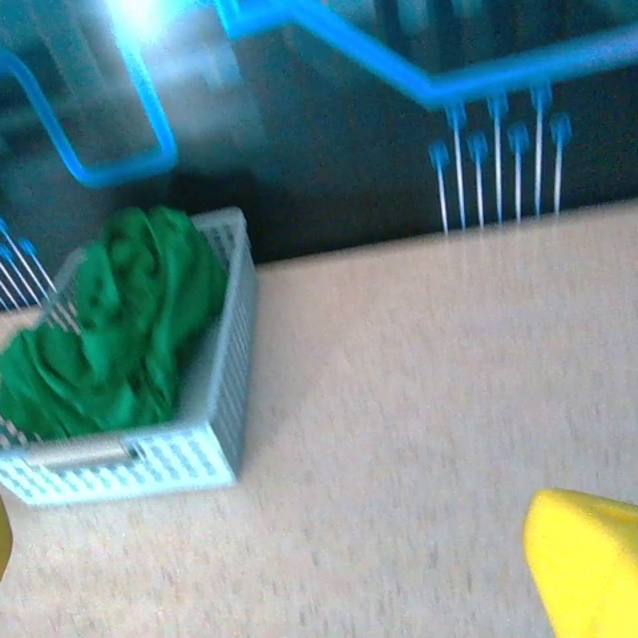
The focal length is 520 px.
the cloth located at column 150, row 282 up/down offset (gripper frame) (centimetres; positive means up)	-10.4
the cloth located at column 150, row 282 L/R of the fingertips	left
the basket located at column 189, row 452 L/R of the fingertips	left
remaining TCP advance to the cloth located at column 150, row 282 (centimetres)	37.6
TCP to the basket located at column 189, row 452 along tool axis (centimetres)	22.3
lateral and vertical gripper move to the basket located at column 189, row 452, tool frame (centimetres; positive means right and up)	-5.1, -17.3
